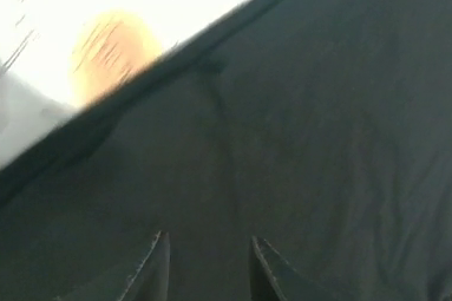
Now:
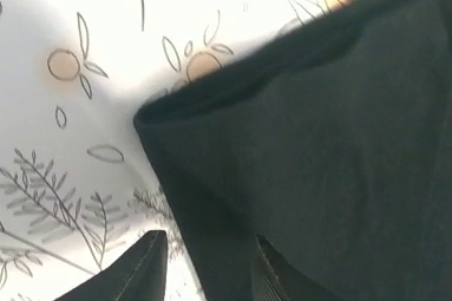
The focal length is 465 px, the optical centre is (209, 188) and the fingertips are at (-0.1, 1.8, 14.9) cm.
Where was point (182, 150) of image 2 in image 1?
out of view
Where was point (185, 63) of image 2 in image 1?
out of view
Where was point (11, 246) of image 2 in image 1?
out of view
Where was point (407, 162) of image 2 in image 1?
[210, 213]
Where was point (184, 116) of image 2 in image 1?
out of view
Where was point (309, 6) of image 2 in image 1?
[66, 113]
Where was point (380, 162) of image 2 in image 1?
[180, 219]
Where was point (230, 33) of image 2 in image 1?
out of view
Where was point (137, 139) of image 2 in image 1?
out of view
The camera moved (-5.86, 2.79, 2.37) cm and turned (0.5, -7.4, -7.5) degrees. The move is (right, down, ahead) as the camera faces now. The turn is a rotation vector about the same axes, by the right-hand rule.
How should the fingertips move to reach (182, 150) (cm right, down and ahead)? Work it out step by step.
In image 1: out of view, so can't triangulate
Depth ≈ 14.9 cm
Right of the camera = (x - centre x) × depth / focal length = (182 - 209) × 14.9 / 465 = -0.9 cm
Down from the camera = (y - centre y) × depth / focal length = (150 - 188) × 14.9 / 465 = -1.2 cm
Offset = (right, down, depth) - fingertips = (-0.9, -1.2, 14.9) - (-0.1, 1.8, 14.9) = (-0.8, -3.0, 0.0) cm
If I closed now, would that point be between the fingertips? no
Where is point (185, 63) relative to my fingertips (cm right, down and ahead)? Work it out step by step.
In image 1: out of view, so can't triangulate
Depth ≈ 13.7 cm
Right of the camera = (x - centre x) × depth / focal length = (185 - 209) × 13.7 / 465 = -0.7 cm
Down from the camera = (y - centre y) × depth / focal length = (63 - 188) × 13.7 / 465 = -3.7 cm
Offset = (right, down, depth) - fingertips = (-0.7, -3.7, 13.7) - (-0.1, 1.8, 14.9) = (-0.6, -5.5, -1.2) cm
If I closed now, would that point be between the fingertips? no
